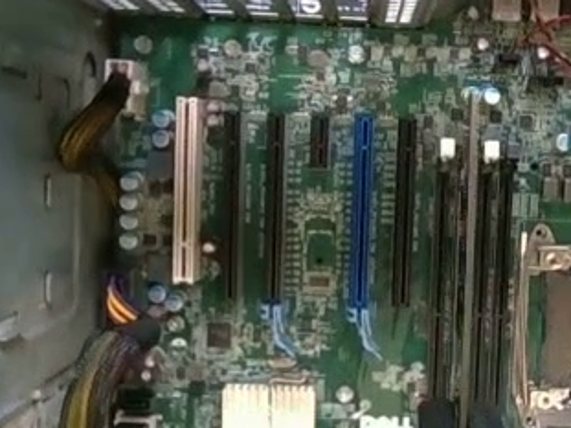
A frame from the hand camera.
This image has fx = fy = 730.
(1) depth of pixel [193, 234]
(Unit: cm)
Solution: 34.9 centimetres
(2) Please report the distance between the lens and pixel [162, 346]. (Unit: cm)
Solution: 36.5 centimetres
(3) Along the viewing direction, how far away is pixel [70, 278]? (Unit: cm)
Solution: 33.6 centimetres
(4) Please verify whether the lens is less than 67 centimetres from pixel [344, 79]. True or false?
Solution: True
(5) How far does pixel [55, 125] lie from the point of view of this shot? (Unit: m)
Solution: 0.313 metres
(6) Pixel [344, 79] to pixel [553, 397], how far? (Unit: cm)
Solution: 18.9 centimetres
